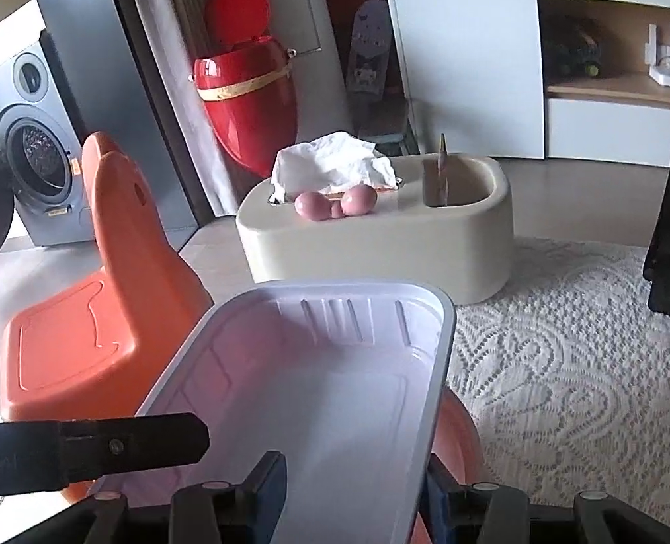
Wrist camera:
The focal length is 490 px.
The camera's distance to the point at (224, 18) comes out to 1.27 m.
Between the point at (153, 162) and the point at (196, 334), the more distant from the lens is the point at (153, 162).
In this photo, of the point at (339, 477) and the point at (178, 180), the more distant one is the point at (178, 180).
